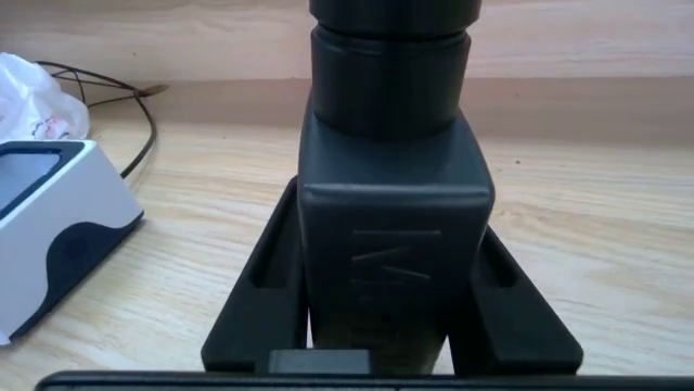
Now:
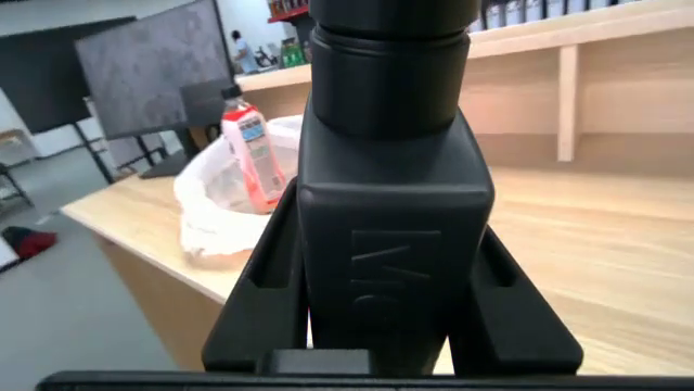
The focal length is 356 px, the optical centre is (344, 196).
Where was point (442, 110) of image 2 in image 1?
on the gripper
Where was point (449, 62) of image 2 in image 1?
on the gripper
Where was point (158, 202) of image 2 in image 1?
out of view
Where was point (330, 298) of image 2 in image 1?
on the gripper
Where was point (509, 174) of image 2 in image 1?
[262, 136]
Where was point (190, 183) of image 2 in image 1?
out of view
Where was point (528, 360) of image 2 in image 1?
on the gripper
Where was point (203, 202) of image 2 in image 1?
out of view
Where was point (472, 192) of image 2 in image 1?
on the gripper
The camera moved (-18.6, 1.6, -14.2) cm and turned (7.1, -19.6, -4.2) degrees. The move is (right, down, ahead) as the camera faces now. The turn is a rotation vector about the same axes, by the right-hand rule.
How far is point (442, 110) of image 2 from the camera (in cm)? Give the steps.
Same point in image 1: it moves with the camera, so can't triangulate
Estimated depth ≈ 7.0 cm
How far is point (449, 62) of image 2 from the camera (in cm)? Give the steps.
Same point in image 1: it moves with the camera, so can't triangulate
Estimated depth ≈ 6.3 cm
